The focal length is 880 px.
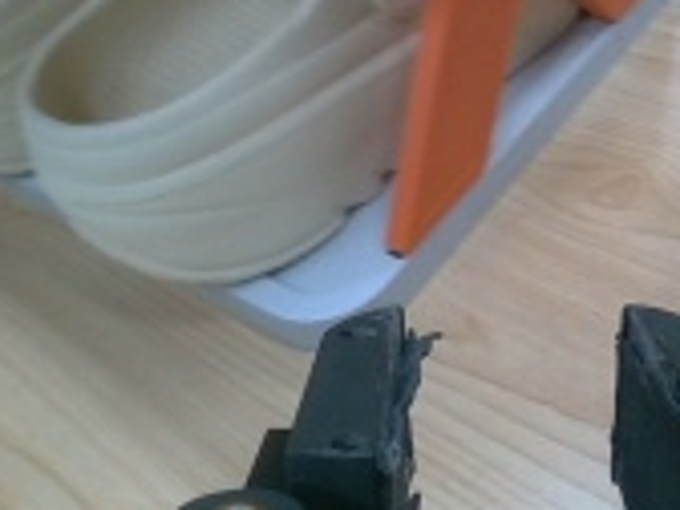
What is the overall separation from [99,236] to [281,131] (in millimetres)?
57

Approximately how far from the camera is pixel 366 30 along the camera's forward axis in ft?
0.754

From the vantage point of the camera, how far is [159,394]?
9.58 inches

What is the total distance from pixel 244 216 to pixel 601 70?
12.4cm

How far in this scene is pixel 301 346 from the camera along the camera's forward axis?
0.774 ft

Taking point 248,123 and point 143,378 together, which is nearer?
point 248,123

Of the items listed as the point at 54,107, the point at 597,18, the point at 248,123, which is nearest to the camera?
the point at 248,123

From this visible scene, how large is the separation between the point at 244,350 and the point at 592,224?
0.101 meters

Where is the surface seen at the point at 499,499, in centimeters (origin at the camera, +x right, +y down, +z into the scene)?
(3.6, 5.5, 19.0)

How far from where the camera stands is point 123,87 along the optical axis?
0.861ft

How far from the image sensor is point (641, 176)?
242 millimetres

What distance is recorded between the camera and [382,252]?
9.28 inches

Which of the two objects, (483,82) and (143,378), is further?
(143,378)

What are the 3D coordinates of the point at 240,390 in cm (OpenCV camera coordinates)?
(-2.6, 3.6, 23.5)

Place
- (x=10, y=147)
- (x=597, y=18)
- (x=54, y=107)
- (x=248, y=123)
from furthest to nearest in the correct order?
1. (x=10, y=147)
2. (x=597, y=18)
3. (x=54, y=107)
4. (x=248, y=123)

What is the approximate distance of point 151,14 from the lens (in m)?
0.269

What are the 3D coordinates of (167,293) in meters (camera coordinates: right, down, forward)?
(-0.050, 0.012, 0.269)

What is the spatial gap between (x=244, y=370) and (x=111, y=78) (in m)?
0.091

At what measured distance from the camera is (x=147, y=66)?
26.7 centimetres

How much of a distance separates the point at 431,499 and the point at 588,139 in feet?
0.400

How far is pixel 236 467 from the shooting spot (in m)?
0.219

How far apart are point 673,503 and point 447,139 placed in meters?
0.151
